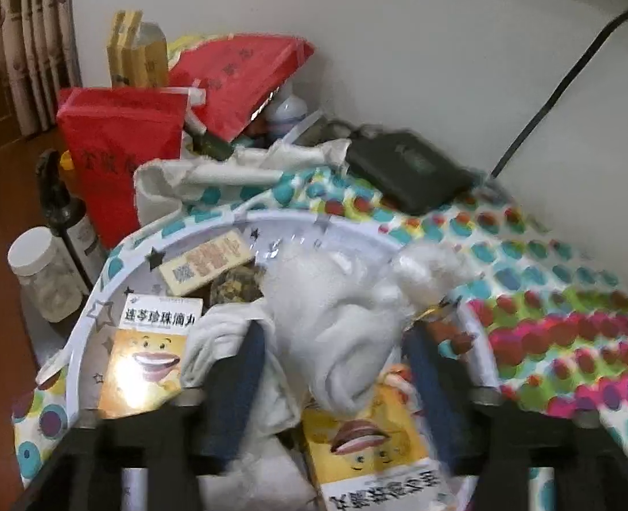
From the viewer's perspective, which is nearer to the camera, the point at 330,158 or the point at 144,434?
the point at 144,434

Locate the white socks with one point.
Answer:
(337, 325)

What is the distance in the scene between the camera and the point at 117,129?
28.2 centimetres

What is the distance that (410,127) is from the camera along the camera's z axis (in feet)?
1.286

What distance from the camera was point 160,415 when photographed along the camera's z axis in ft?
0.240

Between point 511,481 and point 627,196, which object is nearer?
point 511,481

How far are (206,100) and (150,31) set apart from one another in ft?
0.379

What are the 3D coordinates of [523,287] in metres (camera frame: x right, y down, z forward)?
(0.178, 0.029, 0.262)

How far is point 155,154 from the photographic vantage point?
285 millimetres

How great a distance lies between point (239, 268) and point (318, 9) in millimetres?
380

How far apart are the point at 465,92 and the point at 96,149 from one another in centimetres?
38.6

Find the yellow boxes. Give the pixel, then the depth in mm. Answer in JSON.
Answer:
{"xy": [147, 359], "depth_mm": 170}

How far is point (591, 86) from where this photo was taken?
0.218 metres

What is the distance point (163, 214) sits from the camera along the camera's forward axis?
306 mm

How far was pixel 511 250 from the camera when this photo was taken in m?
0.293

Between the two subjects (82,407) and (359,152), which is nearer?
(82,407)

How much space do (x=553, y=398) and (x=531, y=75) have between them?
284mm

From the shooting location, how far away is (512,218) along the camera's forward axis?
31.9cm

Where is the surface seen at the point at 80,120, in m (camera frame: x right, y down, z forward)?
(-0.240, -0.132, 0.282)

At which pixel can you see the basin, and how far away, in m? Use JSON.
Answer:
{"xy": [107, 302], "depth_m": 0.202}
